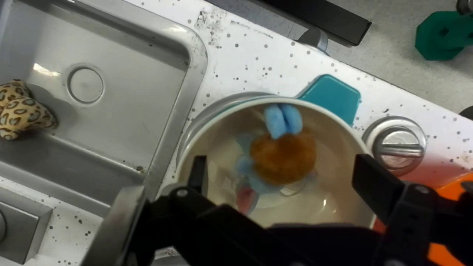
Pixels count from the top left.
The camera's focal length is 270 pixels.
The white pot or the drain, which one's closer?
white pot

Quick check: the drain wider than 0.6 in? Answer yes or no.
yes

